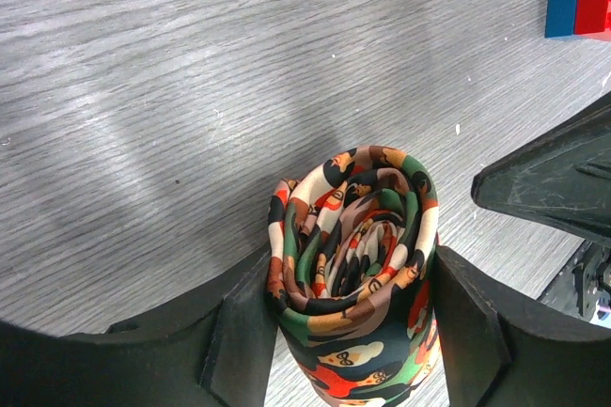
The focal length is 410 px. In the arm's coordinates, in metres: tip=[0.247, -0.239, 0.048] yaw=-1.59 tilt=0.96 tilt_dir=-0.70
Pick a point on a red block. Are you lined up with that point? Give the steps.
Red block: at (610, 2)
Spot straight below the gripper: (354, 249)
Offset right in the image ≈ 0.208 m
Offset up in the image ≈ 0.123 m
Image right, in the arm's axes = (cos(yaw), sin(yaw)) = (cos(-1.59), sin(-1.59)) = (-0.019, -1.000)
Image up, in the arm's axes = (-sin(yaw), cos(yaw)) = (1.000, -0.019)
Move = offset right × image right + offset up × image up = 0.208 × (-0.019, -1.000) + 0.123 × (1.000, -0.019) = (0.119, -0.210) m
Goal = tip + move = (0.247, -0.239) + (0.119, -0.210) = (0.366, -0.449) m
Distance to move = √(0.119² + (-0.210)²) = 0.241 m
Lined up (within 0.02 m)? 0.241 ≥ 0.02, so no
